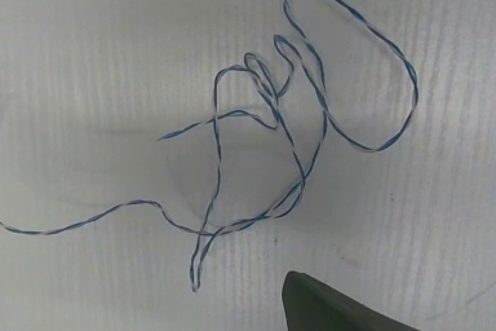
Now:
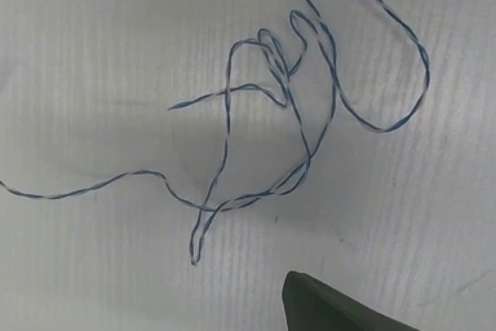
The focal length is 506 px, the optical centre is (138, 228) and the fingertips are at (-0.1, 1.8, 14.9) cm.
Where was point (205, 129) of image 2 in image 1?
[198, 156]
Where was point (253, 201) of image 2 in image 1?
[250, 224]
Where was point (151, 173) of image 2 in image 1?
[147, 203]
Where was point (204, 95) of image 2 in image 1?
[193, 123]
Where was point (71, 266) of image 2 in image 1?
[74, 297]
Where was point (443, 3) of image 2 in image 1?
[428, 17]
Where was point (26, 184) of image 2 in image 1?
[23, 221]
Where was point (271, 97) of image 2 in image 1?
[261, 122]
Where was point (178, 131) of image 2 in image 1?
[172, 159]
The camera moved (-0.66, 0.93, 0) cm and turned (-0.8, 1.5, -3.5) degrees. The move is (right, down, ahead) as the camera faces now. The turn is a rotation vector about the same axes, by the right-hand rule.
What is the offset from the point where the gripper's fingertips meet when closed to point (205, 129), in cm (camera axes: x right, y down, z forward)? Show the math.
Same point in image 1: (198, 156)
Lens distortion: small
Corrected for the turn = (198, 156) rotated by (0.8, -1.5, 3.5) degrees = (189, 152)
Disparity in y = 152 - 129 = 23 px
Pixels from centre = 152 - 228 = -76 px
Depth = (focal length * move down - pixels from centre * move ahead) / disparity = (506 * 0.93 - (-76) * 0) / 23 = (470.58 - 0) / 23 = 470.58 / 23 = 20.5 cm
Right of the camera = (x - centre x) * depth / focal length = (205 - 138) * 20.5 / 506 = 2.7 cm
Down from the camera = (y - centre y) * depth / focal length = (129 - 228) * 20.5 / 506 = -4.0 cm
Offset = (right, down, depth) - fingertips = (2.7, -4.0, 20.5) - (-0.1, 1.8, 14.9) = (2.8, -5.8, 5.6) cm
Would the fingertips close on that exact spot? no
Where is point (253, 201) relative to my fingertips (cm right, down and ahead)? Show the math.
Same point in image 1: (250, 224)
Lens distortion: small
Corrected for the turn = (250, 224) rotated by (0.8, -1.5, 3.5) degrees = (236, 223)
Disparity in y = 223 - 201 = 22 px
Pixels from centre = 223 - 228 = -5 px
Depth = (focal length * move down - pixels from centre * move ahead) / disparity = (506 * 0.93 - (-5) * 0) / 22 = (470.58 - 0) / 22 = 470.58 / 22 = 21.4 cm
Right of the camera = (x - centre x) * depth / focal length = (253 - 138) * 21.4 / 506 = 4.9 cm
Down from the camera = (y - centre y) * depth / focal length = (201 - 228) * 21.4 / 506 = -1.1 cm
Offset = (right, down, depth) - fingertips = (4.9, -1.1, 21.4) - (-0.1, 1.8, 14.9) = (5.0, -2.9, 6.5) cm
Would the fingertips close on that exact spot? no
